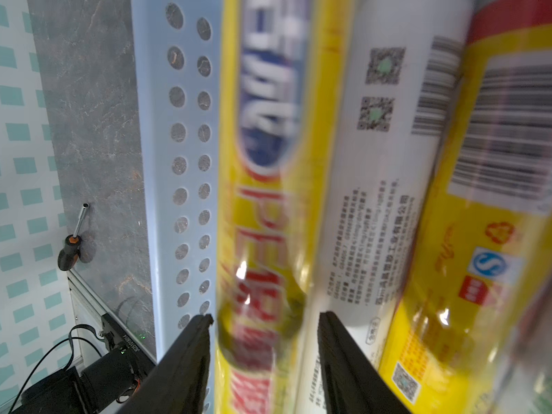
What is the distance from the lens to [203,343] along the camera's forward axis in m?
0.085

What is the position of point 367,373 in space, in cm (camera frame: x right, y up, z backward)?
(2.4, -4.1, -6.4)

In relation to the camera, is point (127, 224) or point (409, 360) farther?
point (127, 224)

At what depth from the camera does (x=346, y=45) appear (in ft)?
0.240

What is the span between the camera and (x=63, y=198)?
44.7 cm

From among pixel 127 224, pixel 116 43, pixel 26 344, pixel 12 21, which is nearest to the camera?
pixel 116 43

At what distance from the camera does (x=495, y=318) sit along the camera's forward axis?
8.4 cm

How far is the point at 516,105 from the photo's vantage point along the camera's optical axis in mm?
72

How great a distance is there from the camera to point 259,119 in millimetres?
69

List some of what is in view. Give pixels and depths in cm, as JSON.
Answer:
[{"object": "yellow roll", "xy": [258, 215], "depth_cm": 7.8}, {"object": "screwdriver", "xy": [69, 251], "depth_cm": 41.9}]

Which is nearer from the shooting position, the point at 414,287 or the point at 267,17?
the point at 267,17

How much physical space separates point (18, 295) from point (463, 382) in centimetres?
73.4

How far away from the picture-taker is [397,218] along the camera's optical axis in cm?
9.0

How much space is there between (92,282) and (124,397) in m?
0.207

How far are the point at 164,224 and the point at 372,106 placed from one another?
10.1 centimetres

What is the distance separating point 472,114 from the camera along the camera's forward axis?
0.257ft

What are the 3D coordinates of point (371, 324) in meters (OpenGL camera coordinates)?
(0.040, -0.047, -0.103)
